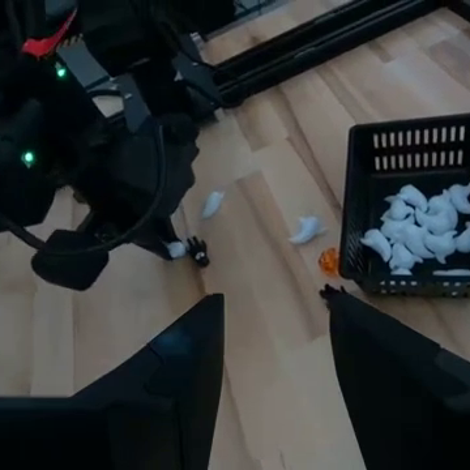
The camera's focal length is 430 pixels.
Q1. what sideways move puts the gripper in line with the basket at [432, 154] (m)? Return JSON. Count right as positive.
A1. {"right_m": 0.162}

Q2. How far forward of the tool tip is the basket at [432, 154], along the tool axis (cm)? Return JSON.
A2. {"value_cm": 28.0}

